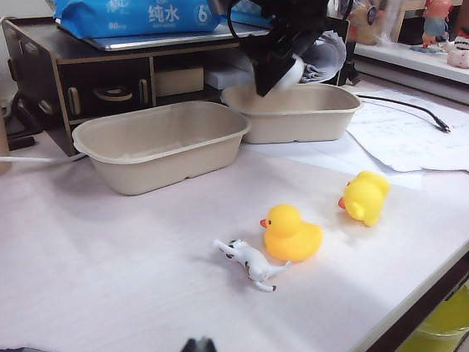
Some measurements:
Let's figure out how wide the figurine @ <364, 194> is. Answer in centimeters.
3.5
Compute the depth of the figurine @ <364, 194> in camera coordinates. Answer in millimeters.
348
